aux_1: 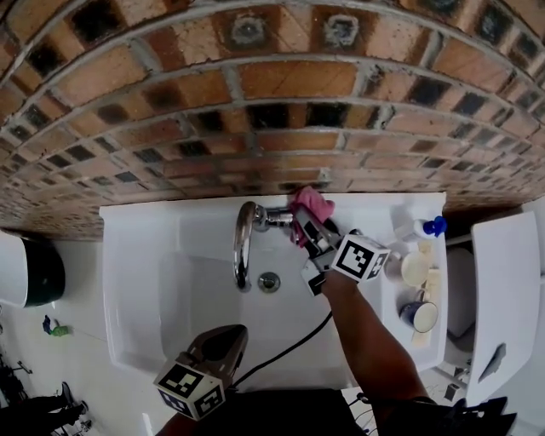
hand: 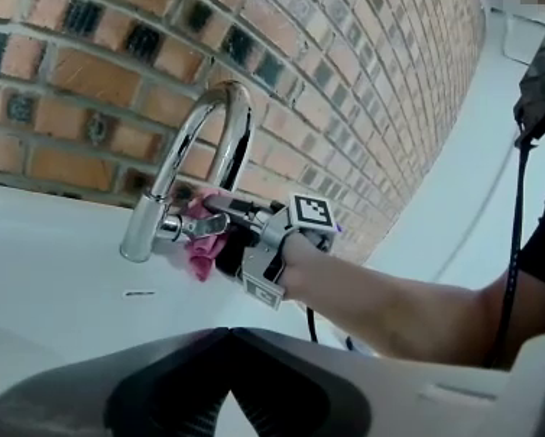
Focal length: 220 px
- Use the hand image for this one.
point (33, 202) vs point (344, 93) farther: point (344, 93)
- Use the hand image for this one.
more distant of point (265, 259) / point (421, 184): point (421, 184)
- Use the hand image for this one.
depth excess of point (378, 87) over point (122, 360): 43.5 centimeters
